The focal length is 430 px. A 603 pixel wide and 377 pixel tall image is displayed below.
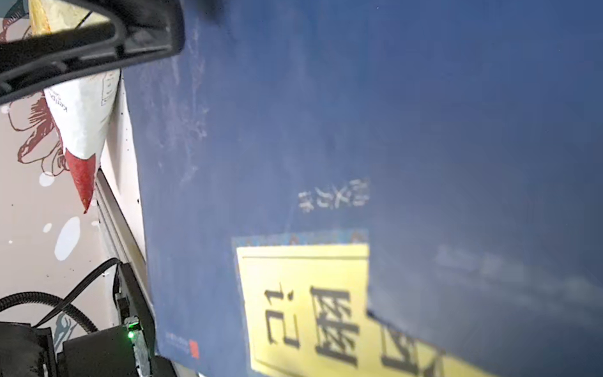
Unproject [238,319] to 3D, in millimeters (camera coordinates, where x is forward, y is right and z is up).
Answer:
(118, -17, -34)

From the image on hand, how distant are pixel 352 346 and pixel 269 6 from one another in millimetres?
66

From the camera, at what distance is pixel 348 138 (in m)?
0.07

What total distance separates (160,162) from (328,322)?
9.5 centimetres

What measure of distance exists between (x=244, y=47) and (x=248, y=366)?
7.7 cm

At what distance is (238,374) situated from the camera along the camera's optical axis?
12.2cm

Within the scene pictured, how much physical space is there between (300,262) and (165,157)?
79 millimetres

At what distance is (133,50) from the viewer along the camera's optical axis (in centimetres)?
10.8

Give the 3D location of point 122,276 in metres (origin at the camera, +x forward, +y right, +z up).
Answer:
(0.408, -0.172, -0.079)

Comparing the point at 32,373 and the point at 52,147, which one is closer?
the point at 32,373

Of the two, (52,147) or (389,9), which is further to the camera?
(52,147)

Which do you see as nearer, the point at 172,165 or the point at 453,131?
the point at 453,131

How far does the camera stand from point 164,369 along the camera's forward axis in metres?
0.31

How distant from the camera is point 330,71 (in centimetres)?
7.6

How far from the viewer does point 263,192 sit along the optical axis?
0.330ft

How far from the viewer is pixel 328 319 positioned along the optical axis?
87 millimetres

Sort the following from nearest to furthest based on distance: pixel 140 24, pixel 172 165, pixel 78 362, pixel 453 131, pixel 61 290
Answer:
pixel 453 131
pixel 140 24
pixel 172 165
pixel 78 362
pixel 61 290

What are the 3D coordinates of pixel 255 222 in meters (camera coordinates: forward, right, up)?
(0.105, -0.011, -0.008)

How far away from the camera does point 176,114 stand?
137 millimetres

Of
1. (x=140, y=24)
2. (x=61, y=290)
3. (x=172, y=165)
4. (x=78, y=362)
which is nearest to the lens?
(x=140, y=24)

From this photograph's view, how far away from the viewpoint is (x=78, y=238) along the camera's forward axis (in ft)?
2.04

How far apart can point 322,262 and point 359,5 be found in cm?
4.5

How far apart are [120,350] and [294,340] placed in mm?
297
